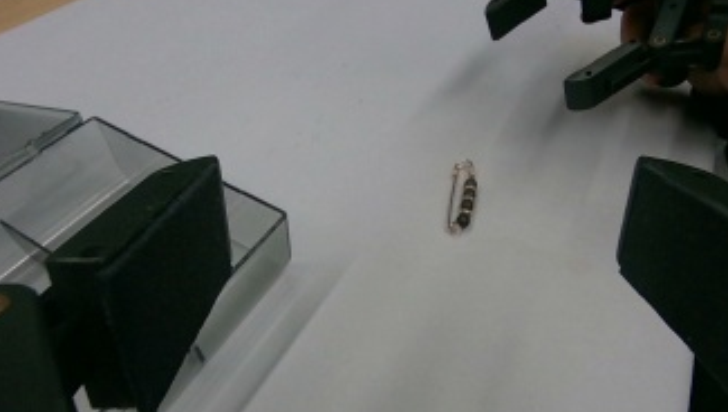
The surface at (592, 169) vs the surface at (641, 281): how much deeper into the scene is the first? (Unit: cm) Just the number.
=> 20.9
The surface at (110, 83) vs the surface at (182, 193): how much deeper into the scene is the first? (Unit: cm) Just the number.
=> 26.3
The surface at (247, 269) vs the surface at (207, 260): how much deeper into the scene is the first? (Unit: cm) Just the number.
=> 11.1
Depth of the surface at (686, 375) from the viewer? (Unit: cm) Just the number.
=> 21.3
